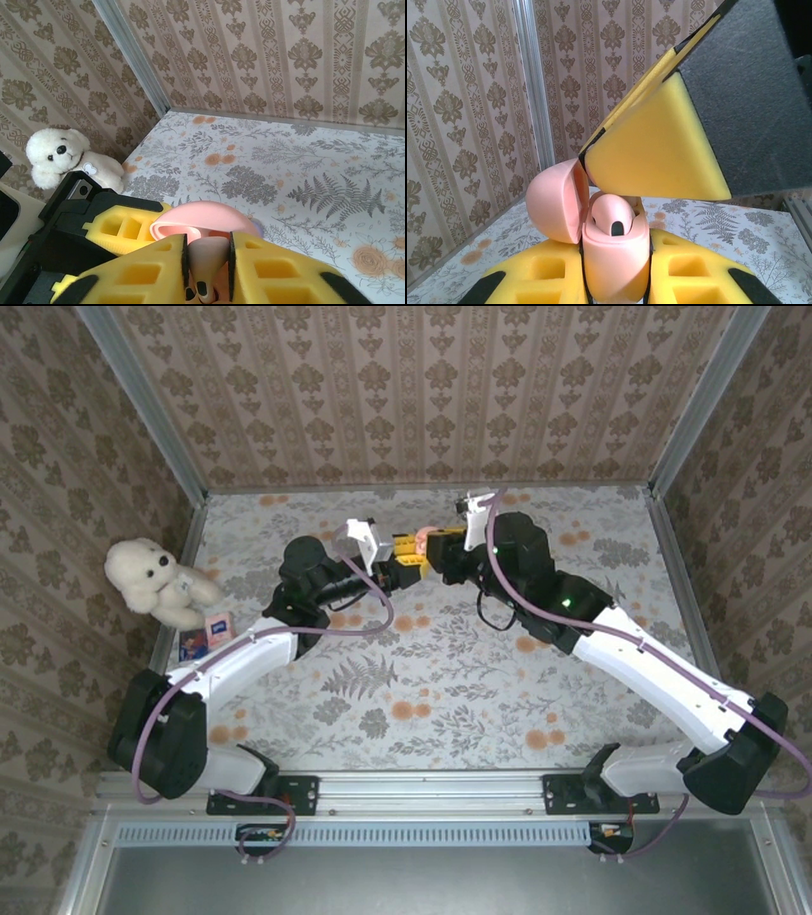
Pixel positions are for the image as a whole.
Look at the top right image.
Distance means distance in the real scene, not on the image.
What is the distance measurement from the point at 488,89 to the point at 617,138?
25.76 inches

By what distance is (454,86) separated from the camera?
533 mm

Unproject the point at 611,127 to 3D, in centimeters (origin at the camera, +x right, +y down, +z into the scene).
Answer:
(0.0, -0.7, 7.4)

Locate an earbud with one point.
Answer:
[613,222]

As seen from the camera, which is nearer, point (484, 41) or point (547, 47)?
point (484, 41)

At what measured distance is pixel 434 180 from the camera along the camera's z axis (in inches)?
19.98

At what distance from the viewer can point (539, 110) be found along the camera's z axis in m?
0.788

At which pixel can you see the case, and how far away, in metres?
[616, 259], 0.064 metres

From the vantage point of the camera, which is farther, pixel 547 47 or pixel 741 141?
pixel 547 47

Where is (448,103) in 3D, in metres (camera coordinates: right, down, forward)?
(-0.350, -0.105, 0.524)

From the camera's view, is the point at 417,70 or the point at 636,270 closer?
the point at 636,270

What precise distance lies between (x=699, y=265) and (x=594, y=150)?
0.144 feet

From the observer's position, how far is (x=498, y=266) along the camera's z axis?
0.210 ft

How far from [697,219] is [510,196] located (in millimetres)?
528

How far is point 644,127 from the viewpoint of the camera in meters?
0.065

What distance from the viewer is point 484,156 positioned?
0.627 m

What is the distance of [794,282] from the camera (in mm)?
424

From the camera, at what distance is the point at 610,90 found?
709 mm

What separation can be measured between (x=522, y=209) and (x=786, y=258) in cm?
61.6
